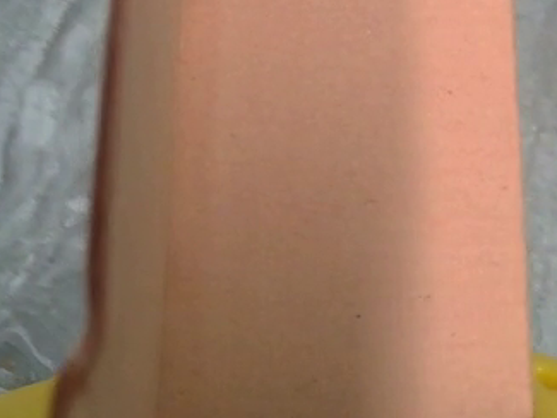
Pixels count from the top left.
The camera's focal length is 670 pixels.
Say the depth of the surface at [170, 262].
approx. 6.8 centimeters

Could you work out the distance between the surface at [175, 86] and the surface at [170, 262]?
approx. 1.8 centimeters

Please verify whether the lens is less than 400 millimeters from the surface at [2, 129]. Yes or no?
yes

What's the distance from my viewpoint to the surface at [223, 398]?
approx. 6.7 centimeters

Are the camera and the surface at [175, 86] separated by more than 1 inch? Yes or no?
yes

